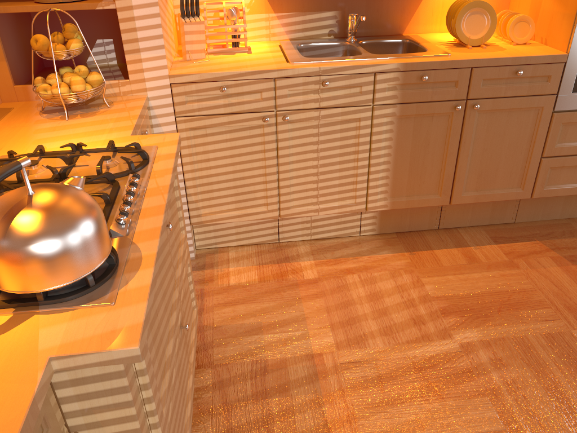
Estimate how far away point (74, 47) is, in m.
1.851
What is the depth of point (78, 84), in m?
1.835
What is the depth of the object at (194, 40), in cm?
230.2
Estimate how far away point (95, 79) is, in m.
1.912
